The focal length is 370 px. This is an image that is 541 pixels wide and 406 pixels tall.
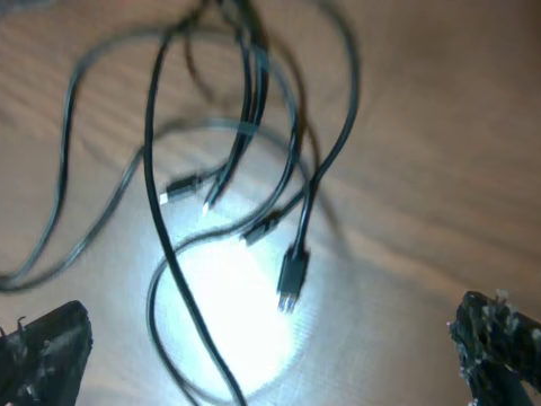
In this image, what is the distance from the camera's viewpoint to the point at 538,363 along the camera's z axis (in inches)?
2.70

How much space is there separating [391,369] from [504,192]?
0.14 meters

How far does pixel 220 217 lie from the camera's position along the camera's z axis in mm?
252

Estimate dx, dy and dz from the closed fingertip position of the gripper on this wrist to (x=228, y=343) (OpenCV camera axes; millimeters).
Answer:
(-30, 71, 180)

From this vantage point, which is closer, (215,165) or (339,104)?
(339,104)

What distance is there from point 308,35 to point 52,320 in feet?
0.64

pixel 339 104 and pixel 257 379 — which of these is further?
pixel 257 379

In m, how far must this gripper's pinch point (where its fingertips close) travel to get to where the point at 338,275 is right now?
0.15

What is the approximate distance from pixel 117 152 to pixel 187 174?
55 mm

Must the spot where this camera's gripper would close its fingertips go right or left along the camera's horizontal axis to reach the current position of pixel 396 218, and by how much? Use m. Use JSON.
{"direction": "right", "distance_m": 0.079}

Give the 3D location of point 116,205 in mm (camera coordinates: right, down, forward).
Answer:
(-114, 2, 269)

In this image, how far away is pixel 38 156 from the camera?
27.5cm

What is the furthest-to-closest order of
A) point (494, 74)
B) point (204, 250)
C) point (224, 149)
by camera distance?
1. point (204, 250)
2. point (224, 149)
3. point (494, 74)

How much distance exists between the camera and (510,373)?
8.2cm

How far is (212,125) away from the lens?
238mm

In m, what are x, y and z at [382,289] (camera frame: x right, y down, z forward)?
(0.072, 0.056, 0.237)

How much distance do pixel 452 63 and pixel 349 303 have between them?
6.17 inches

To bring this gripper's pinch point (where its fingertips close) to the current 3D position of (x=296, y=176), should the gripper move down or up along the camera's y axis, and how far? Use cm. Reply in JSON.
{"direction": "up", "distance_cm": 5.1}

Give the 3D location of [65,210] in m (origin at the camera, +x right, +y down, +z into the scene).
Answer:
(-0.160, 0.006, 0.280)

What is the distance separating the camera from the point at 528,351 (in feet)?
0.23

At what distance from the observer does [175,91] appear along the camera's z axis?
23.8 cm

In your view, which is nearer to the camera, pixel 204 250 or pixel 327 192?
pixel 327 192

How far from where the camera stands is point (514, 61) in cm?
19.2

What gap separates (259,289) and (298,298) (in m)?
0.03

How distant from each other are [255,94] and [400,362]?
0.657 feet

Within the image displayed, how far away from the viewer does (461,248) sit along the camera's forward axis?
22.0 cm

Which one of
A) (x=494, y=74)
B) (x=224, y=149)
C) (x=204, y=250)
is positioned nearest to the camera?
(x=494, y=74)
